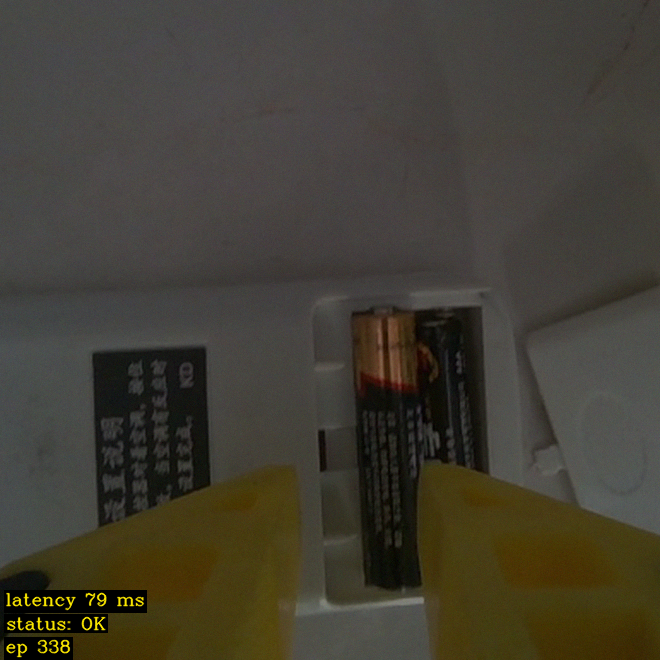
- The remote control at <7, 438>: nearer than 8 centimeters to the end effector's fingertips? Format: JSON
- {"estimate": true}
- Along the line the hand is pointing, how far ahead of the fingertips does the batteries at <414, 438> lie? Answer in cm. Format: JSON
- {"estimate_cm": 1.4}
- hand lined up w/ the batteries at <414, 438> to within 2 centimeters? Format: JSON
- {"estimate": true}
